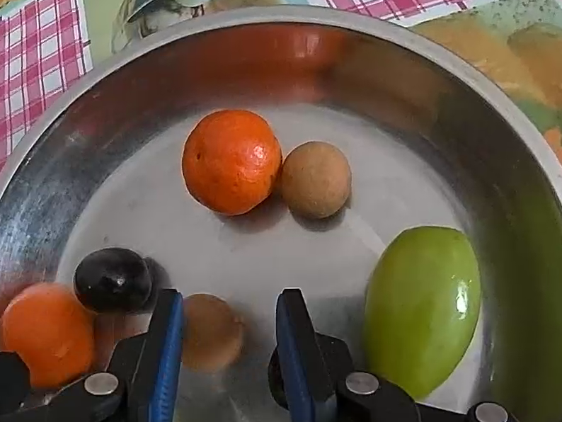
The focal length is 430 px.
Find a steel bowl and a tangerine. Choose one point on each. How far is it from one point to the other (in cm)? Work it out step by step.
Steel bowl: pixel (438, 147), depth ~ 14.5 cm
Tangerine: pixel (233, 156), depth ~ 14.3 cm
Gap across the image ~ 7.5 cm
Depth gap = 14.5 - 14.3 = 0.2 cm
Total distance = sqrt(gap across the image**2 + depth gap**2) = sqrt(7.5**2 + 0.2**2) = 7.5 cm
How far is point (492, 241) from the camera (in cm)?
13.2
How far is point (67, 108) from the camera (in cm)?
16.7
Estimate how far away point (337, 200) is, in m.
0.14
